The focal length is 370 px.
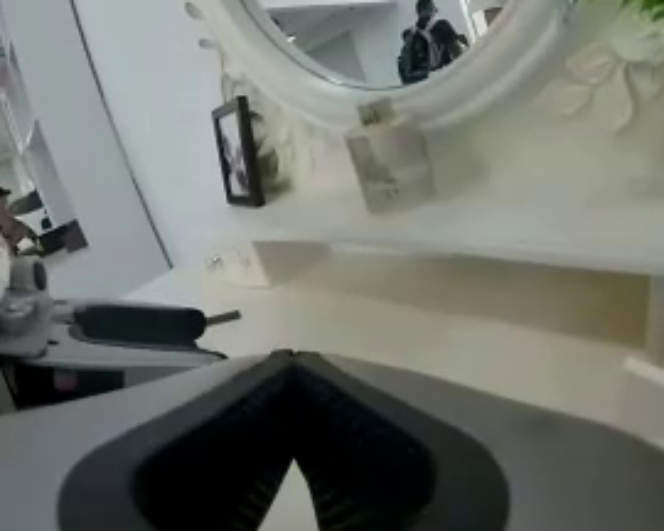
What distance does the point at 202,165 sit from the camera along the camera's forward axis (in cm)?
78.2

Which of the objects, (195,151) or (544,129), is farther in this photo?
(195,151)

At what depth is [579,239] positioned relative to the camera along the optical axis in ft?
0.616

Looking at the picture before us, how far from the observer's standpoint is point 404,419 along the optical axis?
0.081m

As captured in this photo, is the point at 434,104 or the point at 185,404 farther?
the point at 434,104

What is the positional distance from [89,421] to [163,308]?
18.8 cm

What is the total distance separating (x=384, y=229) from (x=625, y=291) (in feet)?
0.637

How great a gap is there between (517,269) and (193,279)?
1.548 feet

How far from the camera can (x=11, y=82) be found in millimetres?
1107

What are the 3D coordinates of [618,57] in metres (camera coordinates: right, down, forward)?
(0.204, -0.131, 0.197)

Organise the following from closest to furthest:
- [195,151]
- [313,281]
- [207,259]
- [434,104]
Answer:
[434,104] < [313,281] < [207,259] < [195,151]

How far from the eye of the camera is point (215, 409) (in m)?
0.083

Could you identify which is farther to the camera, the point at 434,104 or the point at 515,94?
the point at 434,104

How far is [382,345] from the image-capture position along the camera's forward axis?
31.3cm

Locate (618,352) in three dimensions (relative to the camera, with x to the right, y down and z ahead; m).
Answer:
(0.182, 0.064, 0.214)

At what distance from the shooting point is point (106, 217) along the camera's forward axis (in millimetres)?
1196

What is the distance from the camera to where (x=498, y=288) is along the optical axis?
0.321 metres

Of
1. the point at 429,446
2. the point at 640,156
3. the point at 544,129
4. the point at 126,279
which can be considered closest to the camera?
the point at 429,446

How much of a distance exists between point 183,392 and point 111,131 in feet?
4.585

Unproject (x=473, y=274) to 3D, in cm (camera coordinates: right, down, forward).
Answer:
(13.6, 1.1, 35.4)

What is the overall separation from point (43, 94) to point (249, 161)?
1.087m

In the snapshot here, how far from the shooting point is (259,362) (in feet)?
0.350

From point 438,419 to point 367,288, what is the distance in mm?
318
